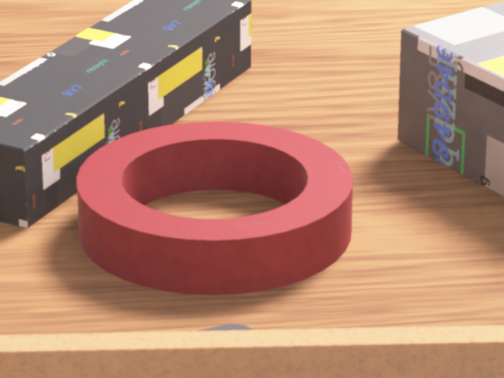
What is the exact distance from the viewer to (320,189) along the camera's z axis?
86.7 centimetres

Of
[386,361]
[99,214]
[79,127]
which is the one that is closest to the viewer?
[386,361]

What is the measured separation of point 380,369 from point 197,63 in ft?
1.456

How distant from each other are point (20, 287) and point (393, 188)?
176 millimetres

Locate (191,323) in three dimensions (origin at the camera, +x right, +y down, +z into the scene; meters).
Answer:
(-0.023, 0.051, 0.817)

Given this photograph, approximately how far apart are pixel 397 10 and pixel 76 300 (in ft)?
1.127

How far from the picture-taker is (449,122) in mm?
933

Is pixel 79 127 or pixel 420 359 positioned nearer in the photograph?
pixel 420 359

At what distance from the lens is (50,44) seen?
107.2 centimetres

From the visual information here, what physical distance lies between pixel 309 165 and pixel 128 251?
92mm

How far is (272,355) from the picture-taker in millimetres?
562

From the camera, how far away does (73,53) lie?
966mm

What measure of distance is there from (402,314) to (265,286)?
0.055m

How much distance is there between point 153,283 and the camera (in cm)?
84.1

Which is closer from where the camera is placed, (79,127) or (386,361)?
(386,361)

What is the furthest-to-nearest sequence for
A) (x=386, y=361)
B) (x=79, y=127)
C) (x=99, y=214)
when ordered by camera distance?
(x=79, y=127) > (x=99, y=214) > (x=386, y=361)

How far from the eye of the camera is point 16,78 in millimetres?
940

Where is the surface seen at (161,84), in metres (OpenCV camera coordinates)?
(-0.041, -0.047, 0.965)

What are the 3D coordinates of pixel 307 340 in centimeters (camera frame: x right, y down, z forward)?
(1.5, 4.0, 56.4)

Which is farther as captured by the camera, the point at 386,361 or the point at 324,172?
the point at 324,172

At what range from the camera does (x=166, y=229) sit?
0.835 meters

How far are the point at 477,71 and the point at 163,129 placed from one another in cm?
13.6

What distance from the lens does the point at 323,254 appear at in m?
0.852
